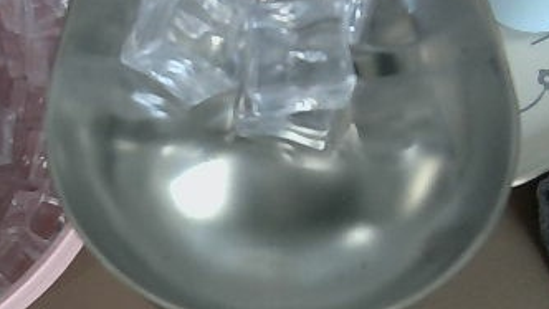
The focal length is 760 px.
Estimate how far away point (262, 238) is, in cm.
16.7
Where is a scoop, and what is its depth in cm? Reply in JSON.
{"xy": [283, 248], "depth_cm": 16.6}
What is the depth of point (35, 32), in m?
0.310
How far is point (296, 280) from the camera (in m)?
0.159
